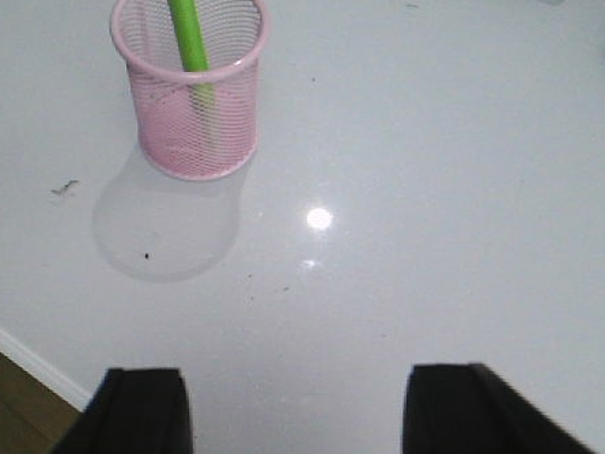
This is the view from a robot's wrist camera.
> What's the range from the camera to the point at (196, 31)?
40.2 cm
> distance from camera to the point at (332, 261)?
42.3 cm
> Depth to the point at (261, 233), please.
42.9 cm
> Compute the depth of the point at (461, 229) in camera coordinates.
44.3 cm
